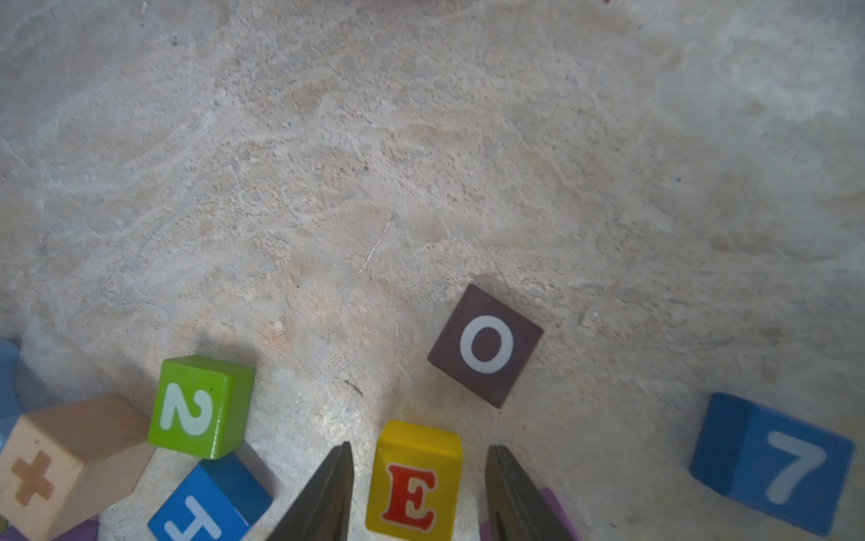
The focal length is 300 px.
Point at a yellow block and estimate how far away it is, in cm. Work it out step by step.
Location: (419, 453)
Edges: (372, 476), (458, 489)
Size in pixels = √((458 − 372)² + (489 − 476)²) = 87 px
Actual size ≈ 2.8 cm
Distance from the camera = focal length × actual size ÷ size in pixels = 300 × 2.8 ÷ 87 = 9.7 cm
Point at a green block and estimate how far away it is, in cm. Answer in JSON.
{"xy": [205, 387], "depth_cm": 11.4}
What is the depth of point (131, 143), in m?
0.14
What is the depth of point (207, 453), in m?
0.11
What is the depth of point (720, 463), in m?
0.10
